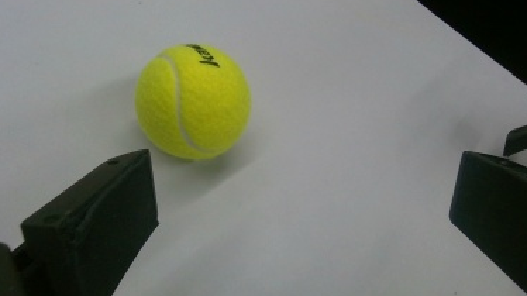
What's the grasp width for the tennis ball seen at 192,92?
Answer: 61 mm
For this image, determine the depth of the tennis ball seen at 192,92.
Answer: 152 mm
